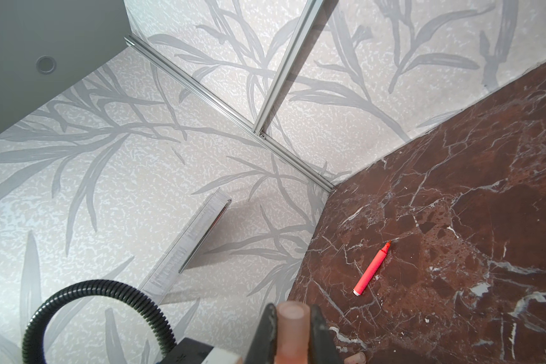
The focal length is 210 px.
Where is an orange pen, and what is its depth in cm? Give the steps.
Position in the image: (380, 256)
Edge pixels: (355, 294), (390, 241)
Apparent size = √((390 - 355)² + (294 - 241)²) = 64 px
True size ≈ 12.1 cm
Depth = focal length · true size / apparent size = 210 · 12.1 / 64 = 39.7 cm
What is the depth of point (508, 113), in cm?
36.4
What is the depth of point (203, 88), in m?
0.839
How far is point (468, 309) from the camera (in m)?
0.263
